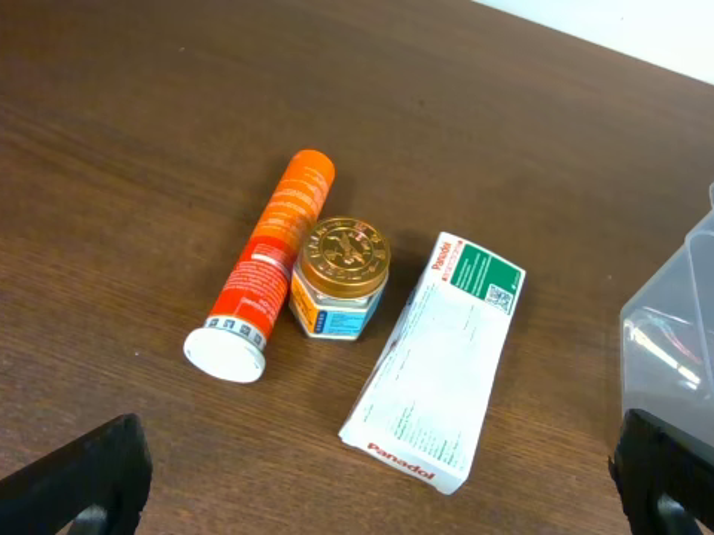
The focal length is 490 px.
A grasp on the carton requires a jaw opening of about 0.049 m.
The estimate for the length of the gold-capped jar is 0.057 m.
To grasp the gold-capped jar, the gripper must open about 0.040 m.
